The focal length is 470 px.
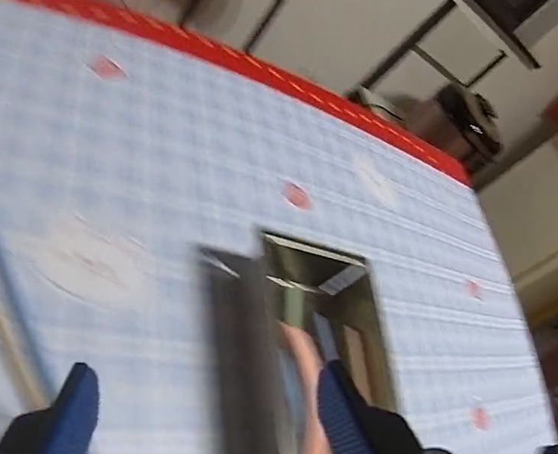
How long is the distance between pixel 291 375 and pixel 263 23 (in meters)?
0.914

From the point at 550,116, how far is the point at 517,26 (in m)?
0.444

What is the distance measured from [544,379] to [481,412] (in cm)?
74.4

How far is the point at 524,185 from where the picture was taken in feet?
5.810

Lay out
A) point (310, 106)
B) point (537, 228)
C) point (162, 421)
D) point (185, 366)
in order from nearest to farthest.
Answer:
point (162, 421) → point (185, 366) → point (310, 106) → point (537, 228)

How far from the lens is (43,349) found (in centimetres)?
19.5

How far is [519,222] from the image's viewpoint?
1.764 m

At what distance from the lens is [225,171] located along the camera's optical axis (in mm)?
346

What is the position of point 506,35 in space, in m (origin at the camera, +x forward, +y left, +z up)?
(1.391, -0.810, 0.666)

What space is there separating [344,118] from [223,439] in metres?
0.392

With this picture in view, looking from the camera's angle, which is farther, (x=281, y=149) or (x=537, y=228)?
(x=537, y=228)

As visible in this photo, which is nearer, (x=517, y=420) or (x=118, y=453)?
(x=118, y=453)

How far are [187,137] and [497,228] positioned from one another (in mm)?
1816

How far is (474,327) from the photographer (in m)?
0.468

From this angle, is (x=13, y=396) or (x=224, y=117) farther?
(x=224, y=117)

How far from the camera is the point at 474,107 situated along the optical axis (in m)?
1.268

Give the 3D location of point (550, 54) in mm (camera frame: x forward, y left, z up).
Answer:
(1509, -1081, 674)

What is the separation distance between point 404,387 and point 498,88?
1.640m

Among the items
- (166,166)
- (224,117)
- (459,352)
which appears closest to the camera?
(166,166)

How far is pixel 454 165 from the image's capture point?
69.1cm

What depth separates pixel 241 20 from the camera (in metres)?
1.205

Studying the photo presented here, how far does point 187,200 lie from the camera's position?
0.304 metres

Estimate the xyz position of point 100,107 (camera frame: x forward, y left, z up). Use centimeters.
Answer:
(30.2, 12.3, 8.6)
